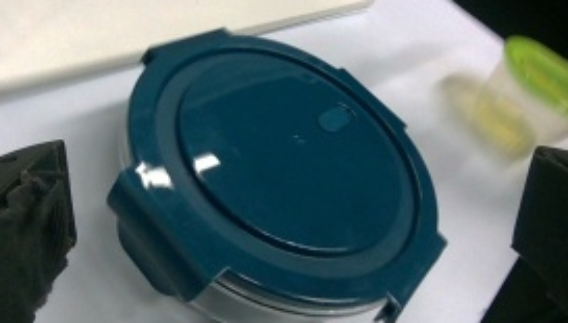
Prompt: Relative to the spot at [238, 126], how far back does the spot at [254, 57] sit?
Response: 0.037 metres

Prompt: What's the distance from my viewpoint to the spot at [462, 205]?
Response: 0.344 metres

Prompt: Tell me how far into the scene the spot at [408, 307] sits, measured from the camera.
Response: 0.263 metres

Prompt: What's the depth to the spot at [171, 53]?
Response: 0.205 metres

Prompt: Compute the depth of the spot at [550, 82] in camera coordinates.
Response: 0.420 metres

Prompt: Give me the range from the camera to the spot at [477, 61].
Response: 0.528 metres

